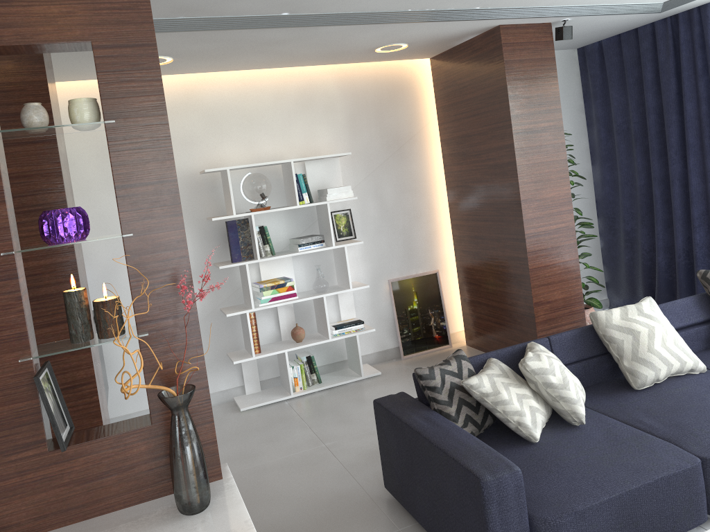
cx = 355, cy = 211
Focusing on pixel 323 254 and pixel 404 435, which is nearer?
pixel 404 435

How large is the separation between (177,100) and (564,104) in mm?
3557

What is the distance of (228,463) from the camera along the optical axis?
372cm

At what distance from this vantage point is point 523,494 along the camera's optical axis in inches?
87.4

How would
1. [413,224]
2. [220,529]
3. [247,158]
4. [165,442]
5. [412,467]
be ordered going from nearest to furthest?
1. [220,529]
2. [165,442]
3. [412,467]
4. [247,158]
5. [413,224]

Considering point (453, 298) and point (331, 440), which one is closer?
point (331, 440)

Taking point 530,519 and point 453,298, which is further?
point 453,298

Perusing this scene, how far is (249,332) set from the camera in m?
4.57

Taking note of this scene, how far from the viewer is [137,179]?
178cm

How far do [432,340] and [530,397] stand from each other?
2537mm

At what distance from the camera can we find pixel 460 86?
16.2 ft

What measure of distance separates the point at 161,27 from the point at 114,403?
281cm

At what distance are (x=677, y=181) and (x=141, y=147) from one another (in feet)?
15.2

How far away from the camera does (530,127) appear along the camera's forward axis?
4.44 meters

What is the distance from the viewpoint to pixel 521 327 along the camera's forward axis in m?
4.63

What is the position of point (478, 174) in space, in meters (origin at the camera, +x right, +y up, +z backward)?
(0.98, 0.29, -4.87)

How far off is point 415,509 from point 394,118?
3.35m

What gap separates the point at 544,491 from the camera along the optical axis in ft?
7.80

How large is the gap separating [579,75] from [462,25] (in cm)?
220

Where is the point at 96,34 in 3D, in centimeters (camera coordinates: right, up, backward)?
(-73, 50, -174)

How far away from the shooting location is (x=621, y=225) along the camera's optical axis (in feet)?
18.7

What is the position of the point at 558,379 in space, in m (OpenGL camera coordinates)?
(0.98, -0.81, -2.95)

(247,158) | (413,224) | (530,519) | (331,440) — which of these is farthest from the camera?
(413,224)
